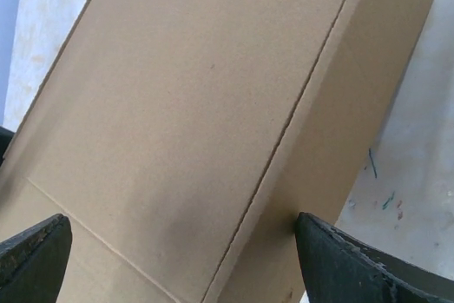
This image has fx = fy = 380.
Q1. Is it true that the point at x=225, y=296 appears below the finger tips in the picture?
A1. yes

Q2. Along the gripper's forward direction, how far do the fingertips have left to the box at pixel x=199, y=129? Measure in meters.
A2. 0.036

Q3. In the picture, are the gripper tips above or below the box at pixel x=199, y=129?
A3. below

